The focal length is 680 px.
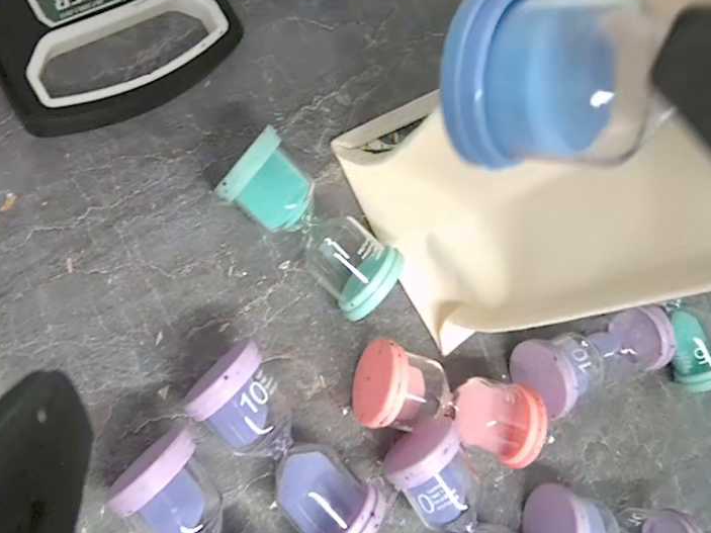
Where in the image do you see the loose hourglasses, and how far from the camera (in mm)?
(322, 503), 319 mm

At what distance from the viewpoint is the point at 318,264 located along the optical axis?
0.357 meters

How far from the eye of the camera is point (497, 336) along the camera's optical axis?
42.1 cm

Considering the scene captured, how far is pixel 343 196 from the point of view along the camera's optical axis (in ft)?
1.231

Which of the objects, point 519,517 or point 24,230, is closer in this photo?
point 24,230

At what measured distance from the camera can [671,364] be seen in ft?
1.604

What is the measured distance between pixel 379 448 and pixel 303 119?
171mm

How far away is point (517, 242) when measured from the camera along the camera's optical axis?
0.310 metres

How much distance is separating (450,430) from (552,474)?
110 mm

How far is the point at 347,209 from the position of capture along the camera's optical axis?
14.69 inches

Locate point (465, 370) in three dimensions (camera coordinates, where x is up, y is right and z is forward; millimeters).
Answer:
(-54, 61, 400)

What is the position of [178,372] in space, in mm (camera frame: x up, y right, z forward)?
(-47, -86, 323)

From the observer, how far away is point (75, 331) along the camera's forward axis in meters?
0.306

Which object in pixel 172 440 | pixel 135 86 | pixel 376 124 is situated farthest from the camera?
pixel 376 124

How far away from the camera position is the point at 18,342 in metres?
0.296

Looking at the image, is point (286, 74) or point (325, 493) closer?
point (325, 493)

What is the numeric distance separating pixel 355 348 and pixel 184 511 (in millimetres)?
129

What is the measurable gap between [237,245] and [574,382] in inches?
7.77
